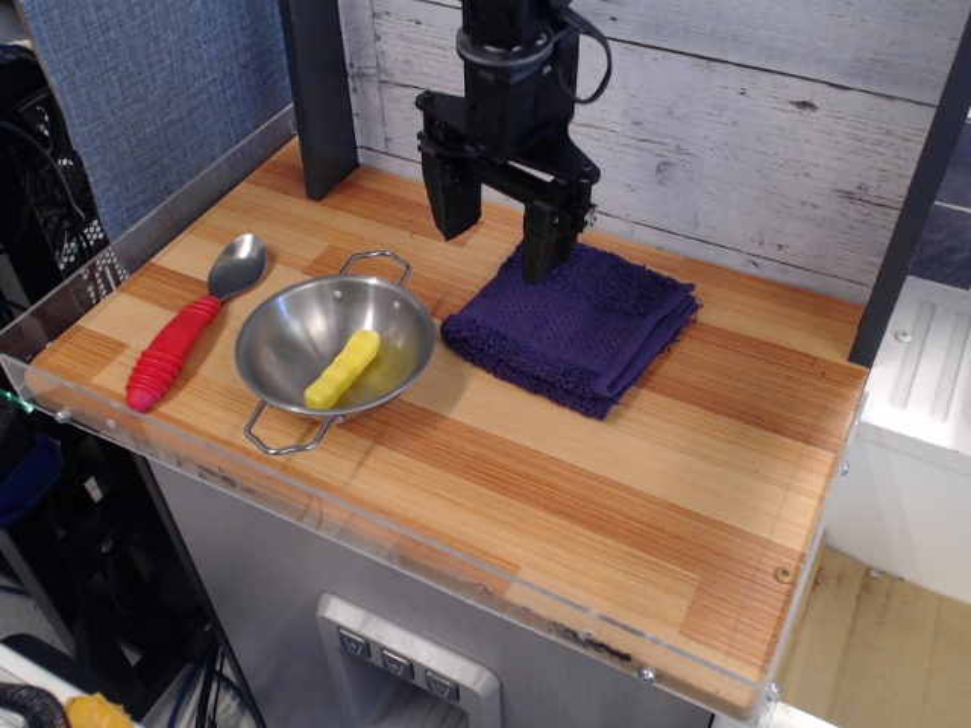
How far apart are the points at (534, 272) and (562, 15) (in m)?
0.115
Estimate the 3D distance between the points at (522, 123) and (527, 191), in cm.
3.3
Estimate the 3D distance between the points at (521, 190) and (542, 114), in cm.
3.5
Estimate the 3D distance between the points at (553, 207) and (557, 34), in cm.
7.1
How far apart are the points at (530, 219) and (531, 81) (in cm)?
5.9
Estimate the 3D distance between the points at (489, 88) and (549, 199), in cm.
5.3
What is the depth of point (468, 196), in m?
0.461
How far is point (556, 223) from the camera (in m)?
0.407
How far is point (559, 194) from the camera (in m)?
0.402
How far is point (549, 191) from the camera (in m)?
0.405
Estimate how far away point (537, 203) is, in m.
0.403
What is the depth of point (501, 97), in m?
0.384
